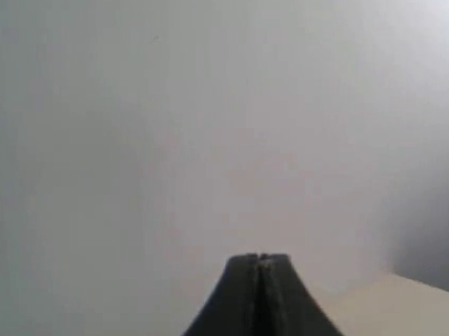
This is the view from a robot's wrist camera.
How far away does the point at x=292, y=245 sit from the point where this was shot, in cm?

Looks like 92.6 centimeters.

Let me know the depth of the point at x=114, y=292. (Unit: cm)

Depth: 73.7 centimeters.

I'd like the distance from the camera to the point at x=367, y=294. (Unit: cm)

I'd say 103.8 centimeters.

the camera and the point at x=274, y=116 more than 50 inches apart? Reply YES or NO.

NO

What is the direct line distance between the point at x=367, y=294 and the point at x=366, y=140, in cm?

They're about 31.0 centimeters apart.

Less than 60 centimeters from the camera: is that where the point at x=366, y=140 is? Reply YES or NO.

NO

